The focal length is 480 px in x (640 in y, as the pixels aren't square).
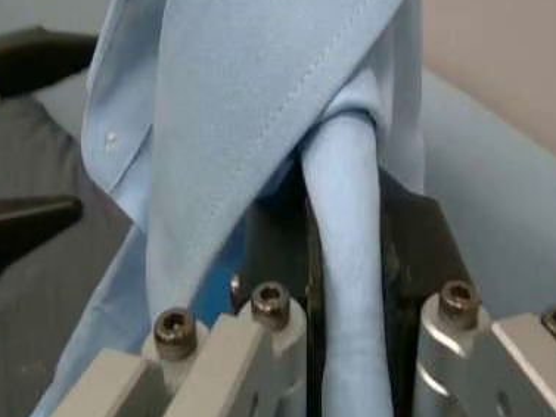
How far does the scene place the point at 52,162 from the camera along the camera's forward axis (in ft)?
3.058

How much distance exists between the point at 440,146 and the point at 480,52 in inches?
3.88

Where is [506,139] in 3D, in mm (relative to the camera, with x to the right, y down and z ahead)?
(287, -65, 591)

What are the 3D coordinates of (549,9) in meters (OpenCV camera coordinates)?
(0.298, -0.164, 0.512)

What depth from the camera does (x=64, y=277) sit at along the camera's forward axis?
0.799m

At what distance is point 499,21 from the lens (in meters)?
0.547

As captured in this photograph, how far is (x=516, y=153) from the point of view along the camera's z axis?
0.586 metres

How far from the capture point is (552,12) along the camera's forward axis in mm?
512

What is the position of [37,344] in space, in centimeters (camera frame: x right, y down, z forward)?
(-36.0, 15.2, 72.4)

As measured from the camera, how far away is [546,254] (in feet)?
1.732

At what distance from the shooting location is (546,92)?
0.548 metres

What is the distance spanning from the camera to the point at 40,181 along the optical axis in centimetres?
90.4

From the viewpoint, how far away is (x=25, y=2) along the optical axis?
86.5cm
